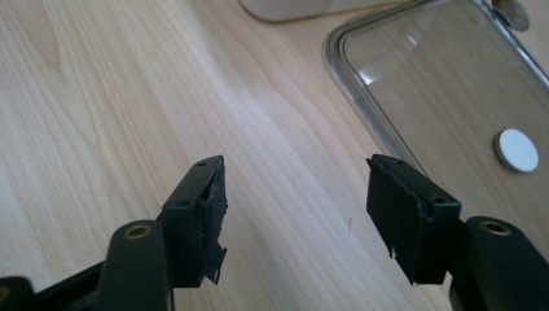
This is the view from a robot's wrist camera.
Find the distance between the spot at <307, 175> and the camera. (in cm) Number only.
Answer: 17.2
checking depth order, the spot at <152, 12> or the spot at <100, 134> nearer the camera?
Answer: spot at <100, 134>
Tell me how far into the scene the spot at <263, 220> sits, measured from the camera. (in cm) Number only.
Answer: 15.6
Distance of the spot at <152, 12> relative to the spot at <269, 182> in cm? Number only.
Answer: 13.3
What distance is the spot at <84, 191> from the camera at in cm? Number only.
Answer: 13.8
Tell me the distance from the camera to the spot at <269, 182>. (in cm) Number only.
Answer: 16.5
